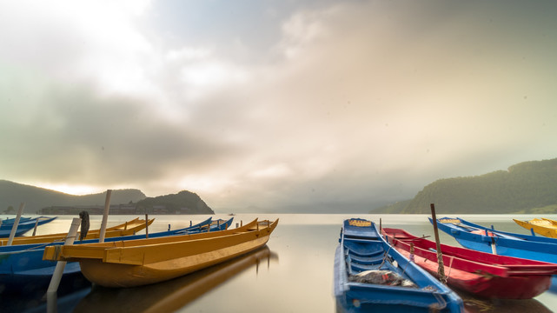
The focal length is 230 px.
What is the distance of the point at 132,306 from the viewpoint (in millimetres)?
7863

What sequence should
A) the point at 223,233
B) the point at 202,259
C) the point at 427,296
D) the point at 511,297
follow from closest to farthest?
1. the point at 427,296
2. the point at 511,297
3. the point at 202,259
4. the point at 223,233

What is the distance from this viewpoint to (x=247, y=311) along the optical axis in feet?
26.7

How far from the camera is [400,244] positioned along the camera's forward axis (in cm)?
1277

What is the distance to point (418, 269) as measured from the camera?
6535mm

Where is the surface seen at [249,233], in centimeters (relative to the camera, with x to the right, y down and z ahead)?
(-224, 601, 1761)

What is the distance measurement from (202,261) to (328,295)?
653cm

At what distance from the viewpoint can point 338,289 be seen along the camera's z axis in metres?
5.43

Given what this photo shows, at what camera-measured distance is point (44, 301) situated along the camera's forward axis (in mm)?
8133

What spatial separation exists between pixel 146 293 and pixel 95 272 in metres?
2.06

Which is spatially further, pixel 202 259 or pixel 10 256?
pixel 202 259

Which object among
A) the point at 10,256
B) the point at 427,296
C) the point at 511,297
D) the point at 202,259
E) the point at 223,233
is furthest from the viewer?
the point at 223,233

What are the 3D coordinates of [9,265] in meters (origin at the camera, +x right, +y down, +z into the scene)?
(-9.91, 4.02, 8.32)

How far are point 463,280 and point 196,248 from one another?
11.1 m

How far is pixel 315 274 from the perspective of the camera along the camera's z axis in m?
14.0

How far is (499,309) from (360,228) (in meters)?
9.28

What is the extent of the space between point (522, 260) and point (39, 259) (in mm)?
17708

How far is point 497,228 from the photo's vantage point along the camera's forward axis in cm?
5325

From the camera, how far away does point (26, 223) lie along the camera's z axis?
98.5 ft

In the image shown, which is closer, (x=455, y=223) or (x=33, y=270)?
(x=33, y=270)

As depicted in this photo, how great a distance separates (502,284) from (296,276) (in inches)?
364

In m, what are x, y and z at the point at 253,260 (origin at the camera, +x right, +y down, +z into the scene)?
(-1.93, 7.97, 17.30)

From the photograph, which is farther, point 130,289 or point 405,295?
point 130,289
